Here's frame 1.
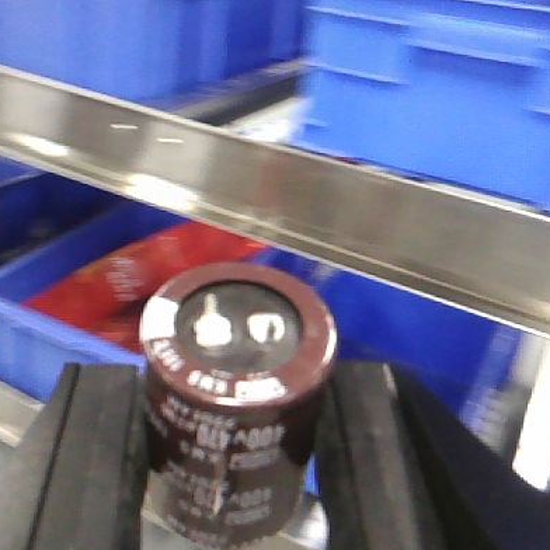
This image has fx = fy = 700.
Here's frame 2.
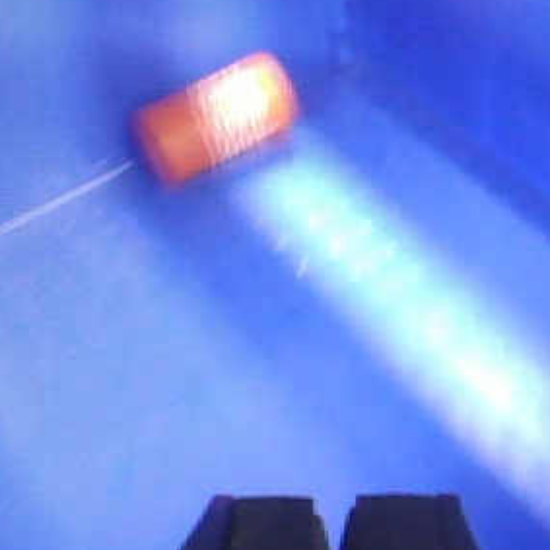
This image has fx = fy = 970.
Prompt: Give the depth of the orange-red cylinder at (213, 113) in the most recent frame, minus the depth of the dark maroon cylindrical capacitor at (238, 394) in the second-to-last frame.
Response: 43.5 cm

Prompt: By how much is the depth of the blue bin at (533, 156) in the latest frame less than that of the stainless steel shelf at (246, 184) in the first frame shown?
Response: 18.4 cm

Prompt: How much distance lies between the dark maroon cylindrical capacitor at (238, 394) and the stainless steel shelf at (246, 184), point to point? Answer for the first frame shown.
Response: 58.1 cm

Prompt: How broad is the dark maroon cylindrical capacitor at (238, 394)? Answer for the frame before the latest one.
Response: 2.7 cm

